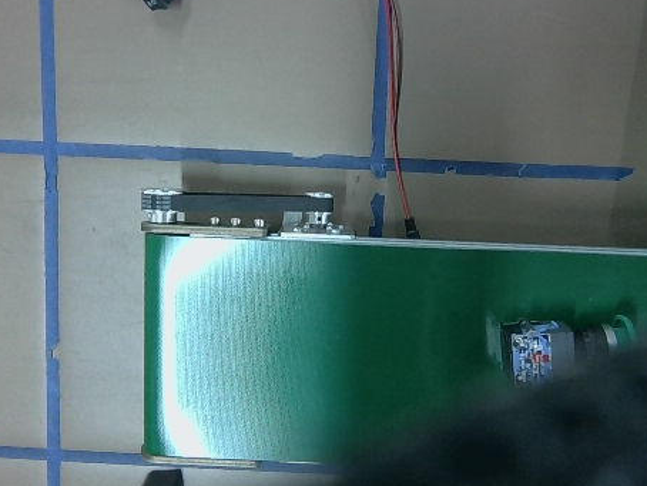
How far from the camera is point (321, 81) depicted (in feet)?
1.555

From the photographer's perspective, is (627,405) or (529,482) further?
(627,405)

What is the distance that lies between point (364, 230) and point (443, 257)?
0.086m

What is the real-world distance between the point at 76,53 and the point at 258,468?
0.339 m

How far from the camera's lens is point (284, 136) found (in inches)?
18.90

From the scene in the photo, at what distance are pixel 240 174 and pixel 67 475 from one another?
10.83 inches

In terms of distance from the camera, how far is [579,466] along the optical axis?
20.0 centimetres

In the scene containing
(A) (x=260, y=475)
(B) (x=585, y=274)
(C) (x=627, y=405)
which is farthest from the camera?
(A) (x=260, y=475)

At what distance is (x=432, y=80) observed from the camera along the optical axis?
0.472 meters

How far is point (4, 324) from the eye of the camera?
0.505 meters

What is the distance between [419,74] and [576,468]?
33.2 cm

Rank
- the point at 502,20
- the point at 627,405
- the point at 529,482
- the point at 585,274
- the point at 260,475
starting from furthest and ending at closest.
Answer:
the point at 260,475, the point at 502,20, the point at 585,274, the point at 627,405, the point at 529,482

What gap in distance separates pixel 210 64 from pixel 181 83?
2.5 cm

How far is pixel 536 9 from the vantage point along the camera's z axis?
464 millimetres

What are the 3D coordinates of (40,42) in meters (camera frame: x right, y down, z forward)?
(-0.202, -0.144, 0.474)

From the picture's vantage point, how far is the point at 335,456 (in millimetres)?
437

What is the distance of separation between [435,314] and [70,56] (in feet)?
1.032

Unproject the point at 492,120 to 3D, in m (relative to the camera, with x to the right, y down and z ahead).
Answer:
(0.122, -0.088, 0.476)

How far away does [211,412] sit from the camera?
1.423 feet

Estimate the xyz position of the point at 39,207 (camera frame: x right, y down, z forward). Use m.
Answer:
(-0.211, -0.026, 0.492)

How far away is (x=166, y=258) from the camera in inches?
16.52

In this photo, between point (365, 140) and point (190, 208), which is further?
point (365, 140)

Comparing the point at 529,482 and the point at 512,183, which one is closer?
the point at 529,482
